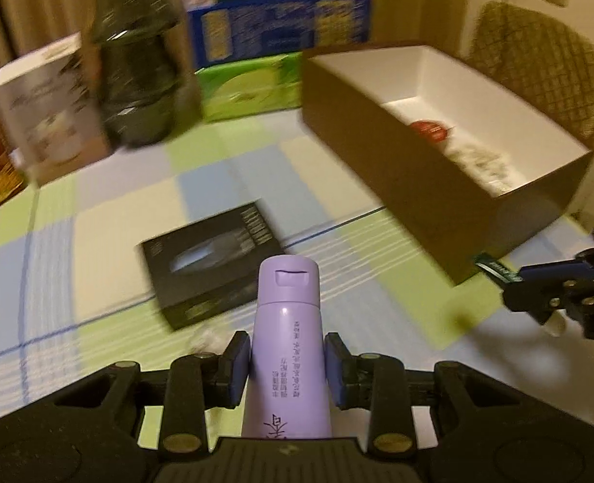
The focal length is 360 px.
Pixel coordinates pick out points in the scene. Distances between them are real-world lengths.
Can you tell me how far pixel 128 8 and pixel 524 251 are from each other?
0.56 metres

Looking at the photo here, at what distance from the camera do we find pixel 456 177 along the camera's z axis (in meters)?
0.28

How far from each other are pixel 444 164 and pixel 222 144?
1.062ft

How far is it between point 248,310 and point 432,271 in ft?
0.62

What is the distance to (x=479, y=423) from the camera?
0.198 feet

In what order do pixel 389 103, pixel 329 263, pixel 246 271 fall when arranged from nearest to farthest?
pixel 246 271 < pixel 329 263 < pixel 389 103

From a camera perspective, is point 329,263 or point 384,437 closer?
point 384,437

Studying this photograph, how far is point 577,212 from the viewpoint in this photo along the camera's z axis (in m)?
0.66

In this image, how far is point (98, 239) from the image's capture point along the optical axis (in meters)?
0.38

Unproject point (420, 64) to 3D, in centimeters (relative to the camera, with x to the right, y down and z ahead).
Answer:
(21.6, -31.0, 55.1)

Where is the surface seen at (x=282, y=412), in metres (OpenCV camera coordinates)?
(-0.005, 0.062, 0.121)

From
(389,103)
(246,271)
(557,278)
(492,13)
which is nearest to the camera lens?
(557,278)

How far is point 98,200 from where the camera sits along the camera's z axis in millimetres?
424

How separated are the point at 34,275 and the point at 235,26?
421mm

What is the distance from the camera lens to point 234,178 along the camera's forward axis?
0.45 metres

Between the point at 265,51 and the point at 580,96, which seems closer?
the point at 265,51

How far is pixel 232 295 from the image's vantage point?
0.31m

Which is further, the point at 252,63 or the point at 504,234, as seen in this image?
the point at 252,63

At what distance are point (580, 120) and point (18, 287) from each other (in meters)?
1.09

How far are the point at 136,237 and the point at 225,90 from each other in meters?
0.27

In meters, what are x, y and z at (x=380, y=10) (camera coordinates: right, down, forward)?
(0.203, -0.556, 0.722)

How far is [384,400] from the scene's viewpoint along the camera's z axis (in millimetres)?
78

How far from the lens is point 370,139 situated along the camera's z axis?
0.38m
